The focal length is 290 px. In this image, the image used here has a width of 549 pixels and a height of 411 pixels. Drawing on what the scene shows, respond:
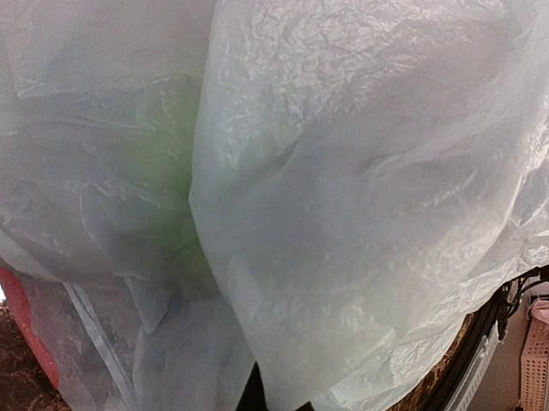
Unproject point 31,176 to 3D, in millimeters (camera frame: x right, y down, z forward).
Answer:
(-119, -15, 115)

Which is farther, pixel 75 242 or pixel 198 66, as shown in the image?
pixel 198 66

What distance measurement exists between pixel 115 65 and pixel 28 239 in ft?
0.348

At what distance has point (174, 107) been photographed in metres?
0.151

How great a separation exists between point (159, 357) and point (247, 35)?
166 mm

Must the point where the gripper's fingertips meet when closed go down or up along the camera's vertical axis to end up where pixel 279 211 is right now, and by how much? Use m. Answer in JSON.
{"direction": "up", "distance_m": 0.052}

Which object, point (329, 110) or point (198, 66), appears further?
point (198, 66)

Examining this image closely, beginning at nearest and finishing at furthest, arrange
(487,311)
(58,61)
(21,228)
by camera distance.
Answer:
(21,228)
(58,61)
(487,311)

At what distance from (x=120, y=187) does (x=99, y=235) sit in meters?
0.026

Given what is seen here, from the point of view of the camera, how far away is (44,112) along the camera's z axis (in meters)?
0.122

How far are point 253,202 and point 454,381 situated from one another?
35.2cm

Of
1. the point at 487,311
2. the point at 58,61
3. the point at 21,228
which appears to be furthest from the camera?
the point at 487,311

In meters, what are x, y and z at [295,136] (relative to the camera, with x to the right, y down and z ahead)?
(0.014, -0.034, 0.140)

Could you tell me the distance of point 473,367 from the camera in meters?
0.298

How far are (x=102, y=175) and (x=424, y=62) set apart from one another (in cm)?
19.0

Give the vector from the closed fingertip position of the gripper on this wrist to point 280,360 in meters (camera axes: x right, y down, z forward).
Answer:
(0.002, -0.008, -0.013)

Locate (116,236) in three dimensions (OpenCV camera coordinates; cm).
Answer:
(-7.3, 1.5, 13.0)

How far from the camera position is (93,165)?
13.1 cm

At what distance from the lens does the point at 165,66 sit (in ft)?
0.503

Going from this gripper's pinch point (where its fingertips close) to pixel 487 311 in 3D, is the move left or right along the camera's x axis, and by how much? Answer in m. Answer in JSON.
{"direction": "right", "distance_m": 0.339}

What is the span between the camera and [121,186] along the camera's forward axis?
0.135 m

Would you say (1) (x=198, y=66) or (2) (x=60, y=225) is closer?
(2) (x=60, y=225)

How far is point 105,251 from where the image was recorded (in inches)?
4.97

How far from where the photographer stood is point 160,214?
0.465 ft

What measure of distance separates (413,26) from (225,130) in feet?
0.429

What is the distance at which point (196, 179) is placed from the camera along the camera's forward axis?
0.470ft

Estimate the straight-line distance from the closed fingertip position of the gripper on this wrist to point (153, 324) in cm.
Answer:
7.0
